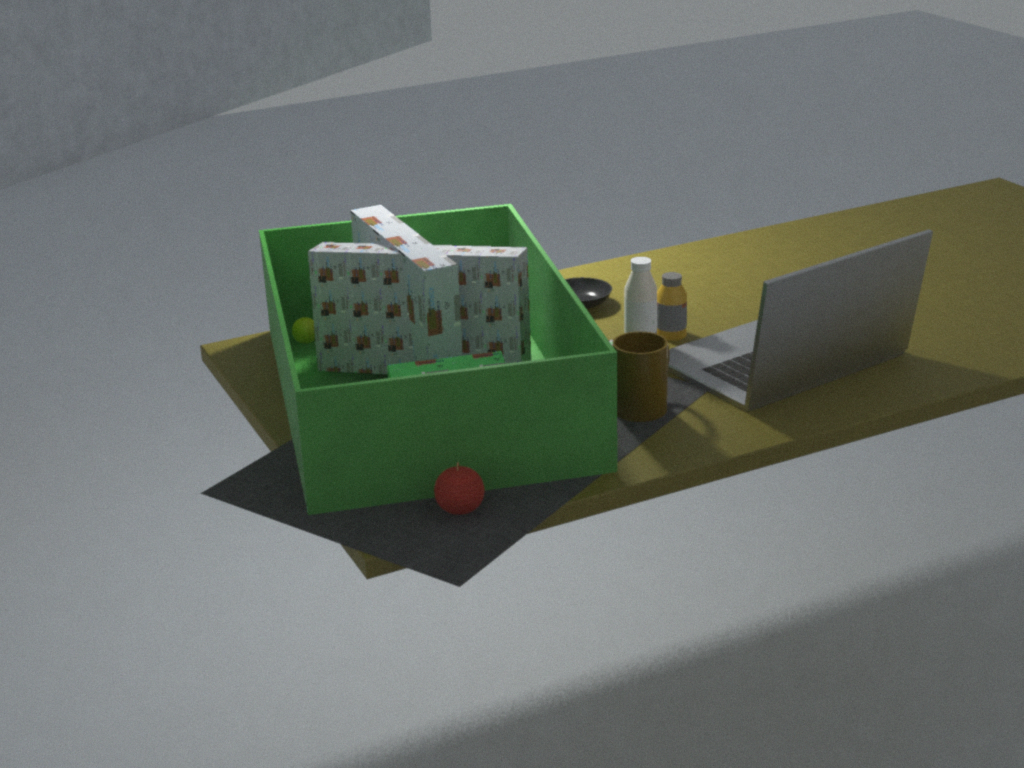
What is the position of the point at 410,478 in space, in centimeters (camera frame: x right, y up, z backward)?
(-12.7, -11.8, -189.6)

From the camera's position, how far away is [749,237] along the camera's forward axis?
8.972 ft

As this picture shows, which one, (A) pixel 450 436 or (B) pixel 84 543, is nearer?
(A) pixel 450 436

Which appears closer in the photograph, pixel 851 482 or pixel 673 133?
pixel 851 482

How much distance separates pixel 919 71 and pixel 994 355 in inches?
185.81

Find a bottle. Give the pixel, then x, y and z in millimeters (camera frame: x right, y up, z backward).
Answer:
[672,307], at (245, 117, -2309)

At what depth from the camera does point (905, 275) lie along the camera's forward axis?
2.164 m

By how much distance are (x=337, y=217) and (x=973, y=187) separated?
264.9cm

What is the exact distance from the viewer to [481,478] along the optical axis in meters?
1.874

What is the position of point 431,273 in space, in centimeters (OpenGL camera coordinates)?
(-11.1, 15.2, -208.4)

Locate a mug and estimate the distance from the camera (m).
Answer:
[641, 375], 2.056 m

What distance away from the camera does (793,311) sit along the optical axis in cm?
205.3

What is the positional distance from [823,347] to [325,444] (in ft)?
2.408

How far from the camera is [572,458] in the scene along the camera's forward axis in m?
1.937

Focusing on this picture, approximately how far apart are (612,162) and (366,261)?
3532 millimetres

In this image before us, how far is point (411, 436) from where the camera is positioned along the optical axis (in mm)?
1872

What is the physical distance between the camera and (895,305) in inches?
86.01

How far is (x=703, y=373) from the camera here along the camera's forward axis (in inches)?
86.41

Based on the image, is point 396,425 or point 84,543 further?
point 84,543
